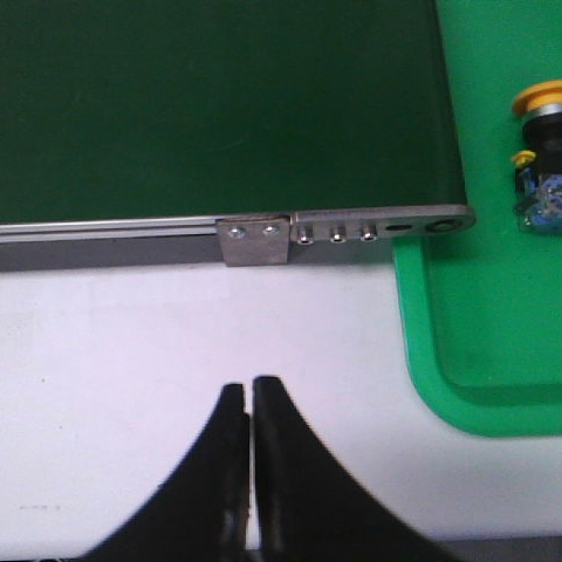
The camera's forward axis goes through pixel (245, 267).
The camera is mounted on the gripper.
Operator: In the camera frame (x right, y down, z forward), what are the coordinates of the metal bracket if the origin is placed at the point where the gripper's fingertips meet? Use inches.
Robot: (0.0, -1.7, 6.0)
